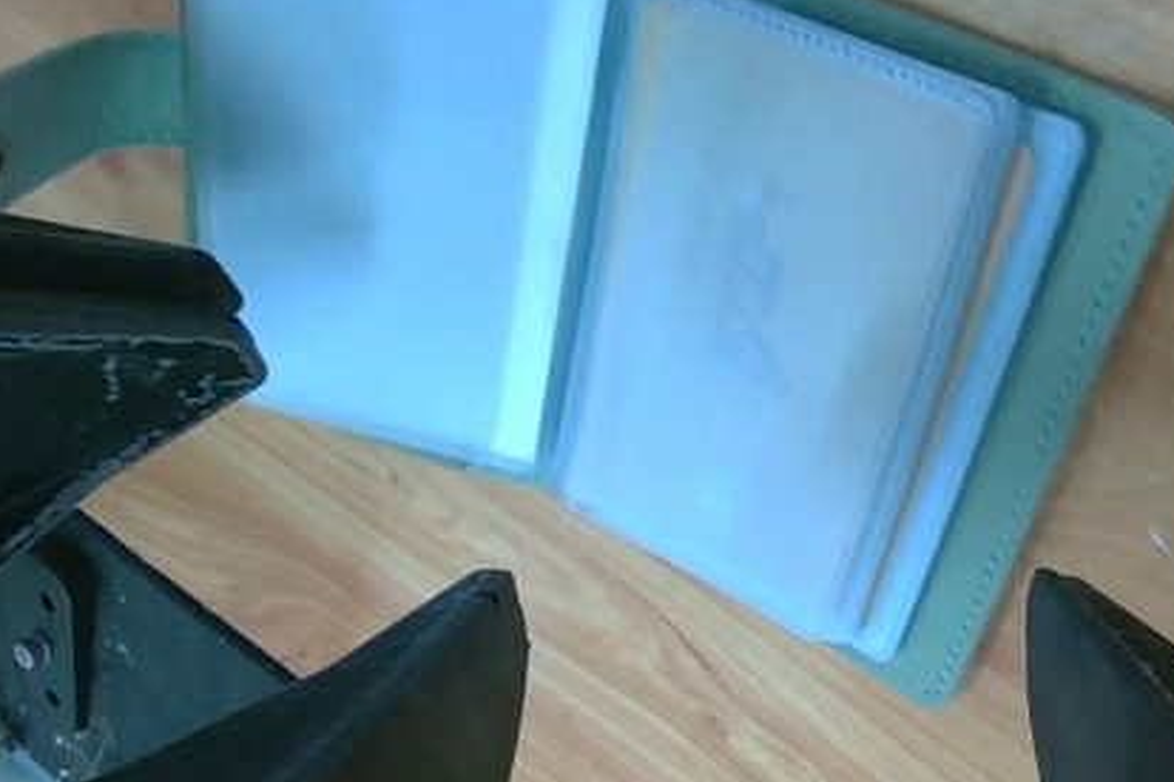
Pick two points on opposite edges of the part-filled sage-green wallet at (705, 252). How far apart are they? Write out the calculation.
True size ≈ 14.5 cm
Edges: (183, 15), (1073, 420)
Apparent size = √((1073 - 183)² + (420 - 15)²) = 978 px
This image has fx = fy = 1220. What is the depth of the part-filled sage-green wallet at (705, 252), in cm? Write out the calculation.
Depth = focal length × true size / apparent size = 1220 × 14.5 / 978 = 18.1 cm
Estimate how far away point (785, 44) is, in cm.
16.6
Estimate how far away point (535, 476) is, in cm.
22.4
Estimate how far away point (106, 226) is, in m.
0.279
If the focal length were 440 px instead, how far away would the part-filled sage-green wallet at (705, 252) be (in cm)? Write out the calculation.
Depth = focal length × true size / apparent size = 440 × 14.5 / 978 = 6.5 cm
